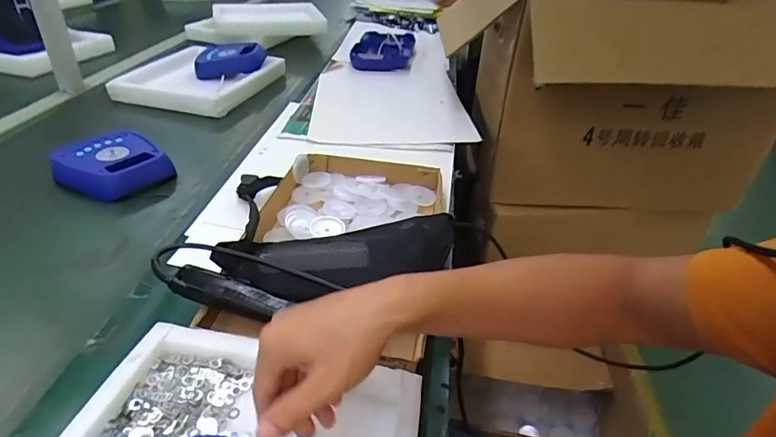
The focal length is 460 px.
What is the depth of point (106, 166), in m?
0.78
